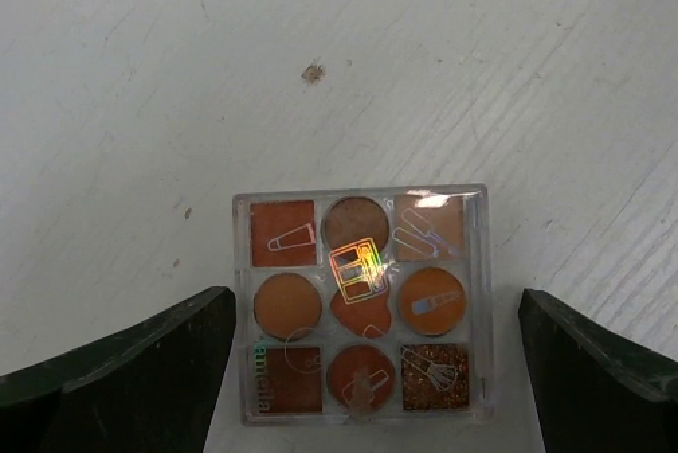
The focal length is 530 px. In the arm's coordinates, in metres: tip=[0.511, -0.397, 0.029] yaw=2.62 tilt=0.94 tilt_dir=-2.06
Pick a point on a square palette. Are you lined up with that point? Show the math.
Square palette: pixel (364, 284)
Spot straight below the gripper: (375, 302)
Error right in the image ≈ -0.003 m
Error up in the image ≈ 0.005 m
Image right, in the arm's axes = (cos(yaw), sin(yaw)) = (cos(2.62), sin(2.62)) = (-0.867, 0.498)
Image up, in the arm's axes = (-sin(yaw), cos(yaw)) = (-0.498, -0.867)
Move = error right · image right + error up · image up = -0.003 · (-0.867, 0.498) + 0.005 · (-0.498, -0.867) = (0.000, -0.006) m
New position = tip + move = (0.511, -0.397) + (0.000, -0.006) = (0.511, -0.403) m
Length of the move = √(0.000² + (-0.006)²) = 0.006 m
Lined up (within 0.02 m)? 0.006 < 0.02, so yes
